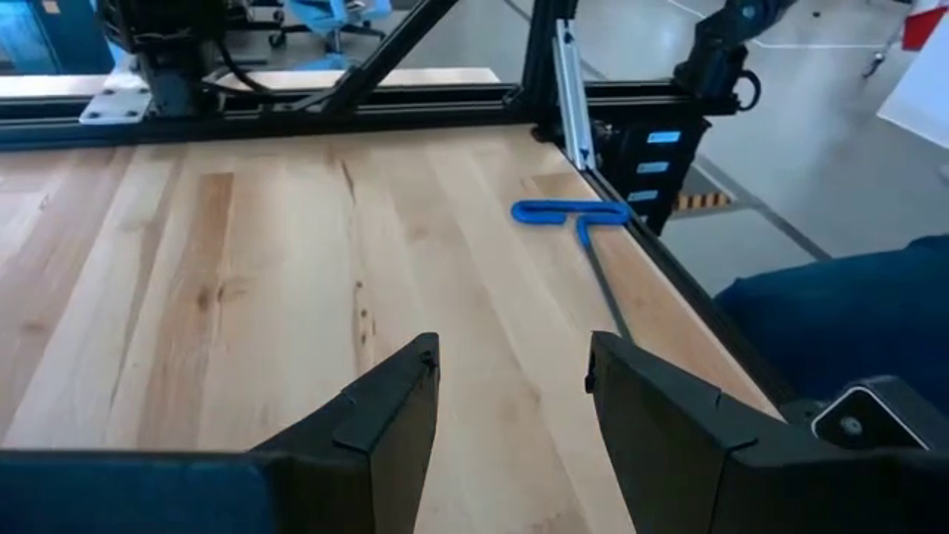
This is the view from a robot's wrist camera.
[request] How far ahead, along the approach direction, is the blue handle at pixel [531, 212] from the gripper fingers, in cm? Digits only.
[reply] 30.8
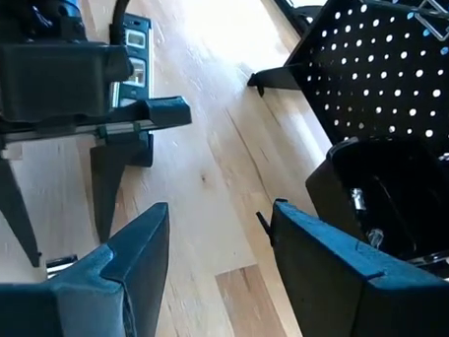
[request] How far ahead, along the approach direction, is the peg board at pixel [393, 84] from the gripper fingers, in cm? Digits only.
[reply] 22.9
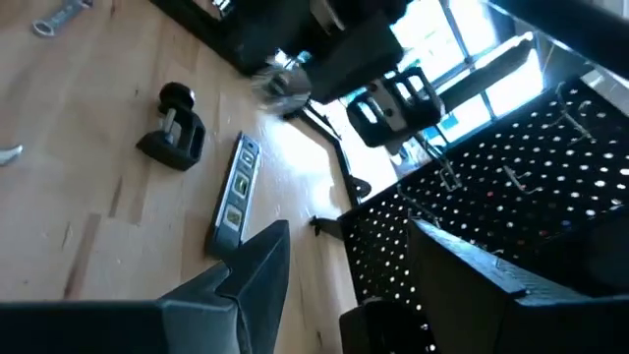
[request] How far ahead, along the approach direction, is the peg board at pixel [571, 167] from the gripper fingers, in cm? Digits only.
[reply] 25.7
